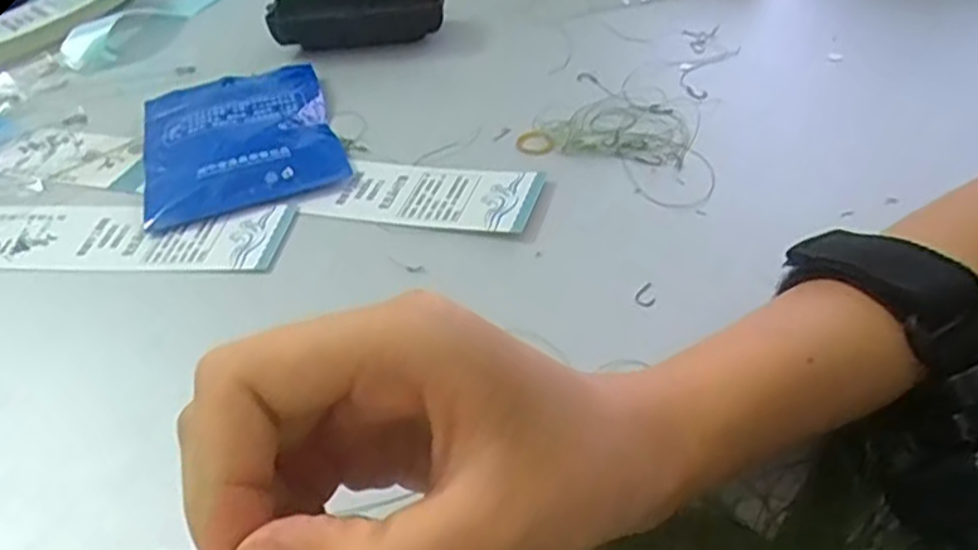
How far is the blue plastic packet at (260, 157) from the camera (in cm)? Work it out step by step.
Edges: (142, 215), (349, 160)
Physical size: about 11.3 cm
Apparent size = sqrt((349 - 142)^2 + (215 - 160)^2) = 214 px
Focal length: about 770 px
Distance = focal length * physical size / apparent size = 770 * 11.3 / 214 = 40.7 cm
